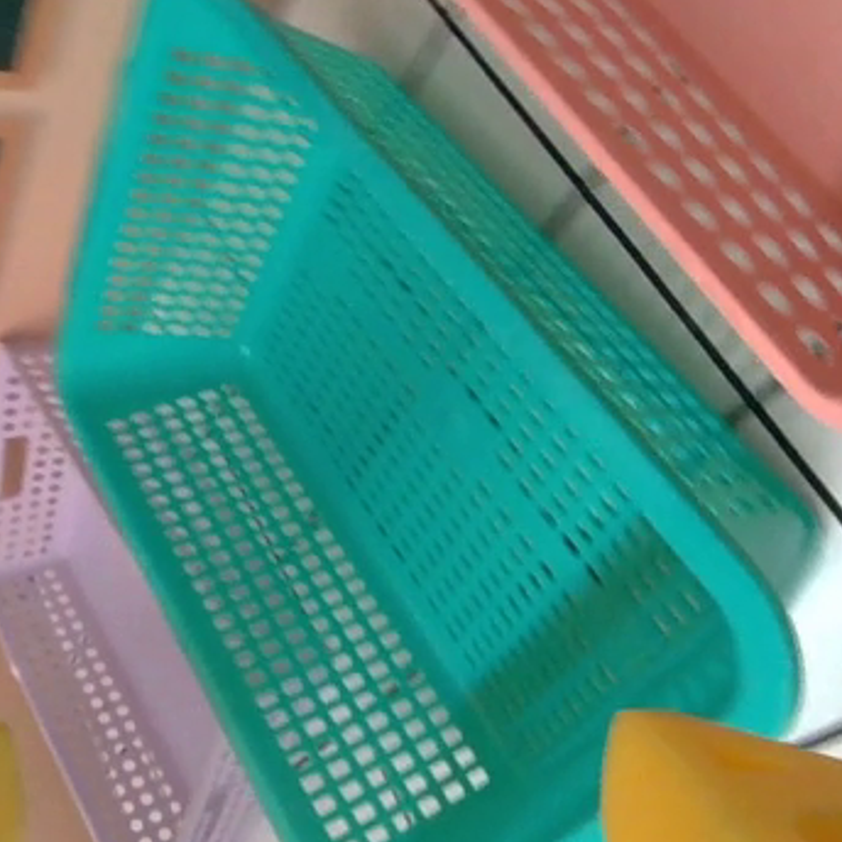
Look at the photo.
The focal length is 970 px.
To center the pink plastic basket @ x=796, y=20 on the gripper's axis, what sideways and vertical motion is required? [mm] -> Shift 149 millimetres to the right and 49 millimetres up.
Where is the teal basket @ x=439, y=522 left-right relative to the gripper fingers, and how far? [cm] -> Just about 6.7 centimetres to the right.
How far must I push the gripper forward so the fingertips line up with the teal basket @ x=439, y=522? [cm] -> I'd say 31.1 centimetres.
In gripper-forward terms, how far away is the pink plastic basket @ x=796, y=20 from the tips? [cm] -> Still 24.0 centimetres.
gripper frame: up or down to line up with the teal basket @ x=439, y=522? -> For pointing at the teal basket @ x=439, y=522, the required vertical shift in the gripper's own frame is down.
